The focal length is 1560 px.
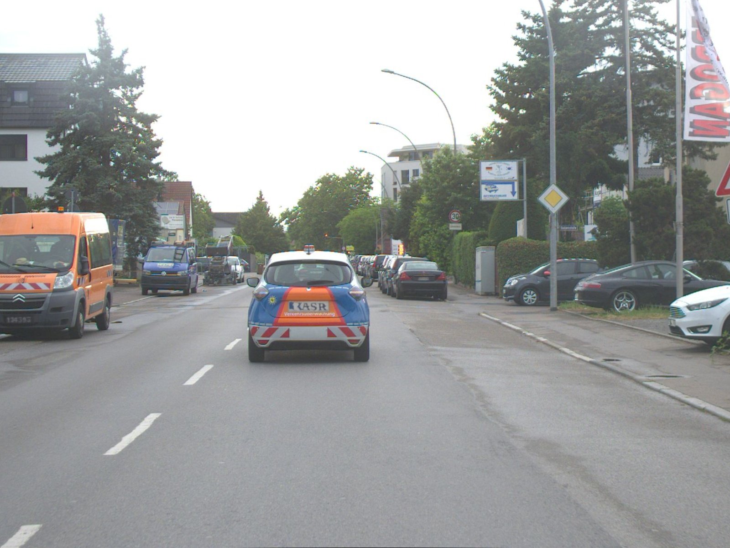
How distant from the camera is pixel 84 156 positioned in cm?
7184

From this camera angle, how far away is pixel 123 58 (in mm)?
73673

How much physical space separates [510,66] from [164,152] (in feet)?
66.9

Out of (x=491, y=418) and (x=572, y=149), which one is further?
(x=572, y=149)

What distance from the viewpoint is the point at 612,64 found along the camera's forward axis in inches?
2127

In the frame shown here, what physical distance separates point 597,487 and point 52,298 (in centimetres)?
2035

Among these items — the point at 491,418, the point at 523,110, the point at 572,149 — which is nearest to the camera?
the point at 491,418

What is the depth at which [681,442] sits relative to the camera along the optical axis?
12.8 m

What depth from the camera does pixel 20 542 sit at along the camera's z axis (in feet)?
27.2

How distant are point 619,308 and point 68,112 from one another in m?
42.9

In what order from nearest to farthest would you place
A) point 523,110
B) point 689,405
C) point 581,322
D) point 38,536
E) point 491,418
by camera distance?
1. point 38,536
2. point 491,418
3. point 689,405
4. point 581,322
5. point 523,110

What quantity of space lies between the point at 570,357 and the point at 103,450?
12.1 m

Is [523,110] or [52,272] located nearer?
[52,272]

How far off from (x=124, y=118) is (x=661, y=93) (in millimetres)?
30032

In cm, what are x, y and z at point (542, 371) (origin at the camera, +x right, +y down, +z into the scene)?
(228, 124, 2007)

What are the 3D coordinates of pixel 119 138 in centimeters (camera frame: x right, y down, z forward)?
(-1137, -624, 7232)

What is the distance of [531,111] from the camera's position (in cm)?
5995

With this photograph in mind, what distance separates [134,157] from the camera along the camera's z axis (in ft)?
241

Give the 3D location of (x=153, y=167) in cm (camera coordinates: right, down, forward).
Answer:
(-994, -498, 7360)

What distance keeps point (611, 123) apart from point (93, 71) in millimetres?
31010

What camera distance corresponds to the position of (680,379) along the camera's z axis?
18.7 m

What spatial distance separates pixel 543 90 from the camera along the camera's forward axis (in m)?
60.5

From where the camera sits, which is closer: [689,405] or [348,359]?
[689,405]
